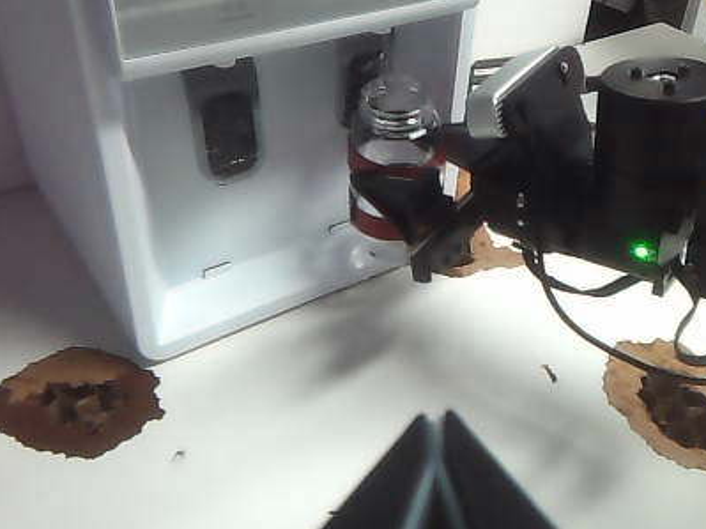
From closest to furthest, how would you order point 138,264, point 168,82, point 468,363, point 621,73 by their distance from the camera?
point 621,73 → point 168,82 → point 138,264 → point 468,363

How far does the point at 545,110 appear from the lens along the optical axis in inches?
15.78

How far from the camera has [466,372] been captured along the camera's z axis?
0.55 meters

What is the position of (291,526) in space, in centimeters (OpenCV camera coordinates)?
(-3.4, 14.8, 46.4)

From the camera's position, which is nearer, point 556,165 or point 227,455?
point 556,165

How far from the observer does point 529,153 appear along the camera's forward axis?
413 millimetres

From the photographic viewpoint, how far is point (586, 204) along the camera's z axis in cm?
41.5

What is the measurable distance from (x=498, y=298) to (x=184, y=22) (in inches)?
12.39

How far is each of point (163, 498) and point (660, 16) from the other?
2088mm

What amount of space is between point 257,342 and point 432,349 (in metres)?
0.12

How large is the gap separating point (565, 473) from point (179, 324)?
27.4cm

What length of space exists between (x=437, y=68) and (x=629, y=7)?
6.361 ft

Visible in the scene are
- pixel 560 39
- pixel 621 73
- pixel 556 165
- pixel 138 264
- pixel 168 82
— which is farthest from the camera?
pixel 560 39

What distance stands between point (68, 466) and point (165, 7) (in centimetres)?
27.5

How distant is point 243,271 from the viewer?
60.6cm

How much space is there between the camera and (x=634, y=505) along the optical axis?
0.47m

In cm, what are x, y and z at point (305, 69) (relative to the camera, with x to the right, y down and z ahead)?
(-3.0, -12.4, 51.3)

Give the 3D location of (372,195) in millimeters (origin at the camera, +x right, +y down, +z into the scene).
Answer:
(12, -42, 491)

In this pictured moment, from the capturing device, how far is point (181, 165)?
522 mm

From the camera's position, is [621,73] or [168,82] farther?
[168,82]

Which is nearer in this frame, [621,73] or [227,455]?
[621,73]

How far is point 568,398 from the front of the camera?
20.91 inches

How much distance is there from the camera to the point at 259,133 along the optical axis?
0.50 metres
